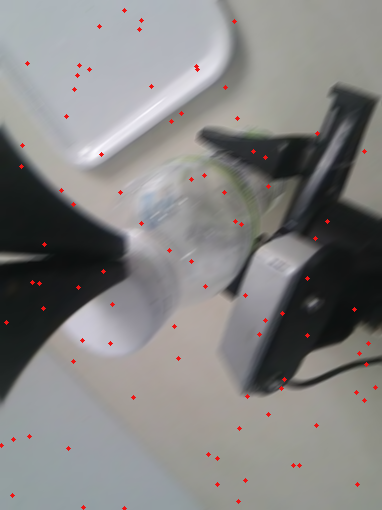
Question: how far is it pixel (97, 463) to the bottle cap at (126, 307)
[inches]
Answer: 22.2 in

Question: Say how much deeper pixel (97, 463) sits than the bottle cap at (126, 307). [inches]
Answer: 18.2 in

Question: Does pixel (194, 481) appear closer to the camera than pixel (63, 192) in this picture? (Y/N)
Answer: N

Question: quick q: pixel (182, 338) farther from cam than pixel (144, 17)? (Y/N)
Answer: Y

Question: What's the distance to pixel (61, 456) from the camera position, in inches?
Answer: 21.9 in

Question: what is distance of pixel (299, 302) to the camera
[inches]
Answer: 5.5 in

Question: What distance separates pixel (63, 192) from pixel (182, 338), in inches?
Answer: 8.0 in

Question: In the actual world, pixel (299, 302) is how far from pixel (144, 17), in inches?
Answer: 10.0 in

